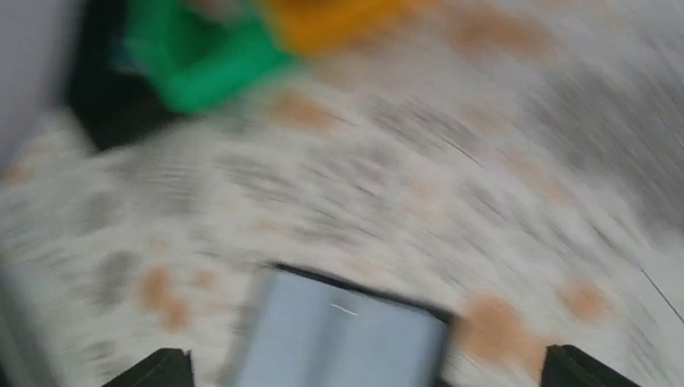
<question>Which sits in front relative to the camera, pixel (480, 320) or pixel (72, 295)? Answer in JSON.</question>
<answer>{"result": "pixel (480, 320)"}</answer>
<question>Between pixel (10, 68) and pixel (501, 314), which is at greater depth? Answer in JSON.</question>
<answer>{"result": "pixel (10, 68)"}</answer>
<question>In this picture, how far from the camera is pixel (137, 147)? Report lengths in cm. Answer in JSON.</question>
<answer>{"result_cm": 52.9}</answer>
<question>What depth does the camera see pixel (362, 376) at? Report lengths in cm. Answer in JSON.</question>
<answer>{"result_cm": 31.1}</answer>
